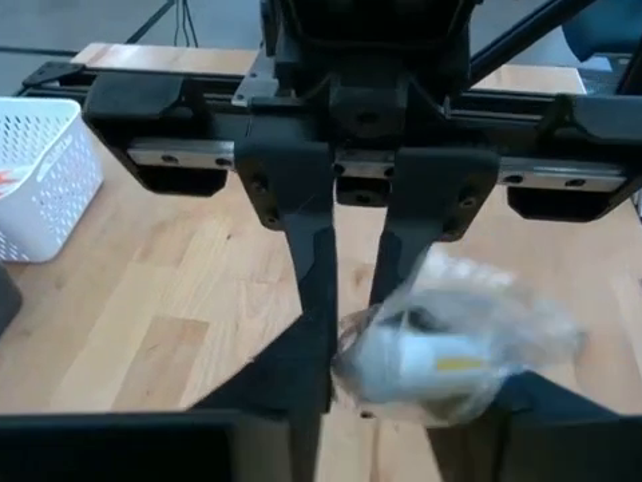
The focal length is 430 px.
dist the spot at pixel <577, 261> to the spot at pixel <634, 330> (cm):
7
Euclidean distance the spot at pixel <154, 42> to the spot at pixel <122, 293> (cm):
269
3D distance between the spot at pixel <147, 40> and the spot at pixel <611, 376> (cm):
294
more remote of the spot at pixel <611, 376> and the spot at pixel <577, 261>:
spot at pixel <577, 261>
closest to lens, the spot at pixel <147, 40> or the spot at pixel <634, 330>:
spot at pixel <634, 330>
